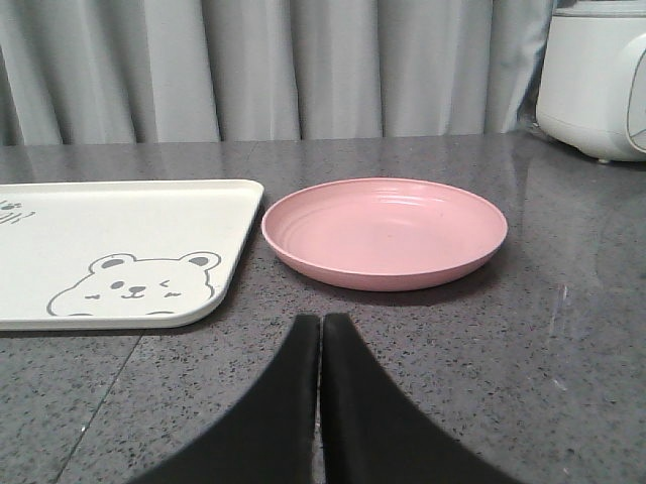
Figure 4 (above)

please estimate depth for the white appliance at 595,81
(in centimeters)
From where the picture was taken, the white appliance at 595,81 is about 57.5 cm away.

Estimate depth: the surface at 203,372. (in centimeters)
Measured from the camera, the surface at 203,372 is 29.0 cm away.

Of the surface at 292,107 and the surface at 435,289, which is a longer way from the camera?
Given the surface at 292,107 and the surface at 435,289, the farther one from the lens is the surface at 292,107.

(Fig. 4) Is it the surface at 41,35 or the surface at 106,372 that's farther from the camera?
Of the surface at 41,35 and the surface at 106,372, the more distant from the viewpoint is the surface at 41,35.

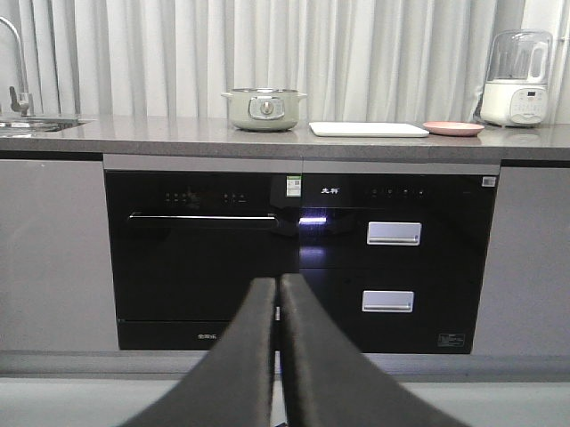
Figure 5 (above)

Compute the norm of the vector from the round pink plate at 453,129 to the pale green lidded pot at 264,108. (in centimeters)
Measured point to point, the round pink plate at 453,129 and the pale green lidded pot at 264,108 are 61.8 cm apart.

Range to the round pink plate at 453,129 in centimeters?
The round pink plate at 453,129 has a depth from the camera of 144.6 cm.

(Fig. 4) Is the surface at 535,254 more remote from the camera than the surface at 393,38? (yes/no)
no

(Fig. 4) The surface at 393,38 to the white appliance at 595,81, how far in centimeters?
A string stretched from the surface at 393,38 to the white appliance at 595,81 would measure 28.9 cm.

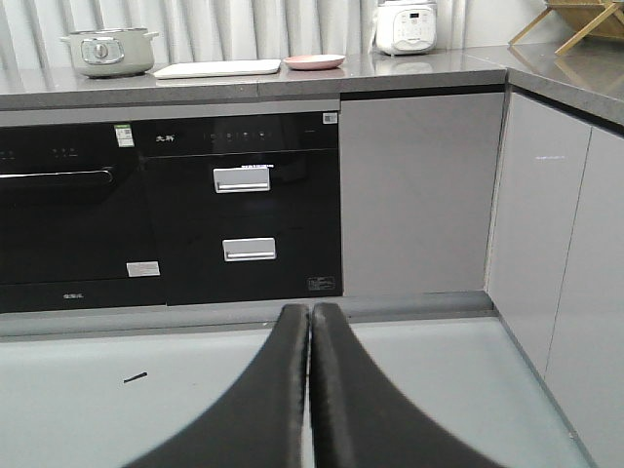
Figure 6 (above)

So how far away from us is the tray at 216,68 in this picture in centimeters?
Judging by eye, the tray at 216,68 is 158.6 cm from the camera.

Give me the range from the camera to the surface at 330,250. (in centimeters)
The camera is separated from the surface at 330,250 by 156.1 cm.

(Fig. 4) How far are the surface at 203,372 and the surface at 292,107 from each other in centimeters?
Taking depth into account, the surface at 203,372 and the surface at 292,107 are 55.4 cm apart.

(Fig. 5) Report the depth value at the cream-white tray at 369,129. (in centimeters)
The cream-white tray at 369,129 sits 155.0 cm from the camera.

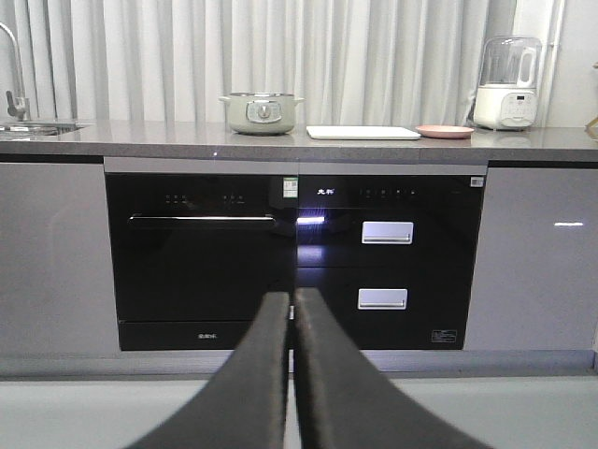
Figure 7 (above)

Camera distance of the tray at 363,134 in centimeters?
Judging by eye, the tray at 363,134 is 163.9 cm from the camera.

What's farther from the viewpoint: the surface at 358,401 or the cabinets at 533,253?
Checking the surface at 358,401 against the cabinets at 533,253, the farther from the camera turns out to be the cabinets at 533,253.

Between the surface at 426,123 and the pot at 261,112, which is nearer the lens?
Of the pot at 261,112 and the surface at 426,123, the lower depth value goes to the pot at 261,112.

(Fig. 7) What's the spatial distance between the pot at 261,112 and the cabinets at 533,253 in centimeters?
Straight-line distance, the pot at 261,112 to the cabinets at 533,253: 98.7 cm.

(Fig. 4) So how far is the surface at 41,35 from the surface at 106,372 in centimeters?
A string stretched from the surface at 41,35 to the surface at 106,372 would measure 66.3 cm.

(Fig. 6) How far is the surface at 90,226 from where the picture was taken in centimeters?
From where the picture was taken, the surface at 90,226 is about 150.5 cm away.

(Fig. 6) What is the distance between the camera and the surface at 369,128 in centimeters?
The camera sees the surface at 369,128 at a depth of 138.9 cm.

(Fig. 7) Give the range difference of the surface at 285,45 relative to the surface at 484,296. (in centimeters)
The range offset of the surface at 285,45 beyond the surface at 484,296 is 37.5 cm.

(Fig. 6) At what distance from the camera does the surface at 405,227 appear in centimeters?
The range from the camera to the surface at 405,227 is 152.5 cm.

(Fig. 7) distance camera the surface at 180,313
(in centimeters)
The surface at 180,313 has a depth from the camera of 154.8 cm.

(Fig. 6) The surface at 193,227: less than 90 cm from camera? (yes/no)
no

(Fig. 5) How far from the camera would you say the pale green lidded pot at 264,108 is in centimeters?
The camera sees the pale green lidded pot at 264,108 at a depth of 144.2 cm.

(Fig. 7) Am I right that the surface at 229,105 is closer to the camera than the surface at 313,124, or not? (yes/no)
yes

